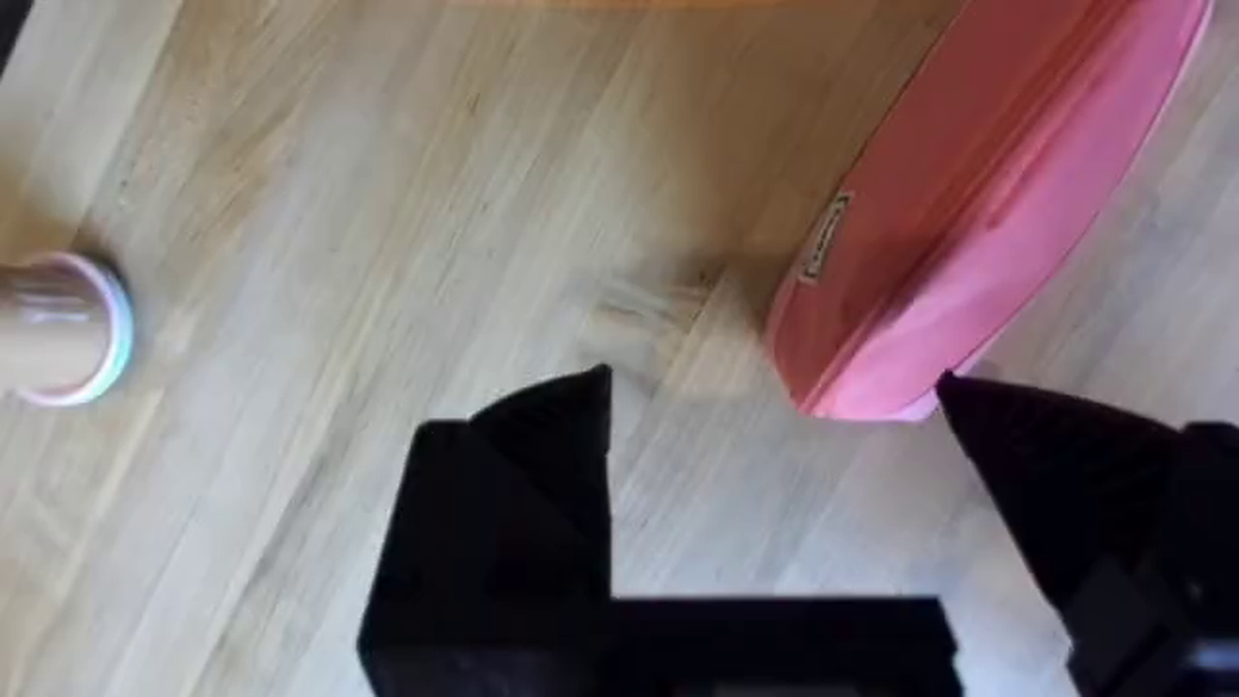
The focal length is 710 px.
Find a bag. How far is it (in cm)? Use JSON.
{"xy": [988, 173], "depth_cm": 22.1}
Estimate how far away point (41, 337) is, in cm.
34.3
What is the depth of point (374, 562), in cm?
35.8
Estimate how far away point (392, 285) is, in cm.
35.5
